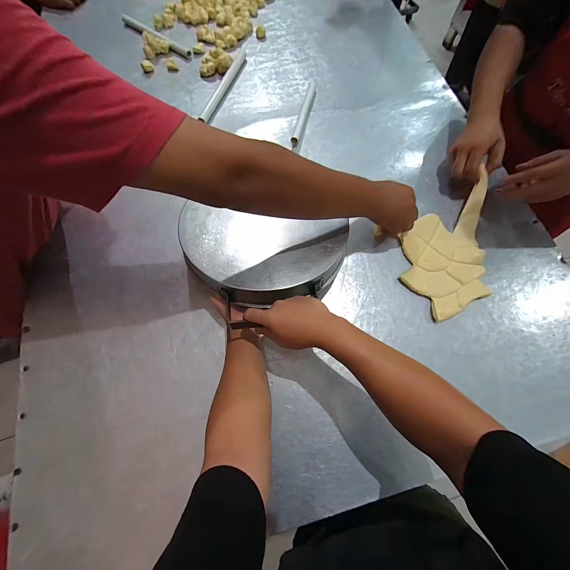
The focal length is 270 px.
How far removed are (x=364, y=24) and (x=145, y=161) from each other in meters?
0.926

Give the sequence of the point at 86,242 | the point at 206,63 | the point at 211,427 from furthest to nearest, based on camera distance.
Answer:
1. the point at 206,63
2. the point at 86,242
3. the point at 211,427

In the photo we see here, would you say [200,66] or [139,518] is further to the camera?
[200,66]

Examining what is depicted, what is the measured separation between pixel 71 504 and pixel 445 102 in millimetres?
1144

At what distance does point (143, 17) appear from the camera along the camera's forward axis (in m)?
0.812

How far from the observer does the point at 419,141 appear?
0.652 m

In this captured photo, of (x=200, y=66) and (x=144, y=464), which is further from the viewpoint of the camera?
(x=200, y=66)

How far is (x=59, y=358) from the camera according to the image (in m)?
0.477

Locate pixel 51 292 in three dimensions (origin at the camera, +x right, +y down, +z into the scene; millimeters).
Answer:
(-448, 15, 510)

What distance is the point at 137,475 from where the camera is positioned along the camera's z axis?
1.410 ft

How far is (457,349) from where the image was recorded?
1.600 ft

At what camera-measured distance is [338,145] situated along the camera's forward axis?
2.168ft

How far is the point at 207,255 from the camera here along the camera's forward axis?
1.461 feet

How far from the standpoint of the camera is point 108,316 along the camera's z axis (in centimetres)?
50.4

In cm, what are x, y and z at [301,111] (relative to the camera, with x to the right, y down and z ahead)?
(4.3, -44.1, 67.4)

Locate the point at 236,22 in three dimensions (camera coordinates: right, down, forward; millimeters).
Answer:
(-143, -763, 774)

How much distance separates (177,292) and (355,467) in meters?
0.441

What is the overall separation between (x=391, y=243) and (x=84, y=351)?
631 mm

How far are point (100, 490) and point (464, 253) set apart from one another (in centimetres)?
78.0

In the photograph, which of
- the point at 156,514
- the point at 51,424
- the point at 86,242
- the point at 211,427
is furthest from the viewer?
the point at 86,242

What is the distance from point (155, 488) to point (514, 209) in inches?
34.49

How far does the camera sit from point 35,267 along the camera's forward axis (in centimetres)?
50.9

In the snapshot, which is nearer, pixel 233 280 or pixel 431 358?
pixel 233 280
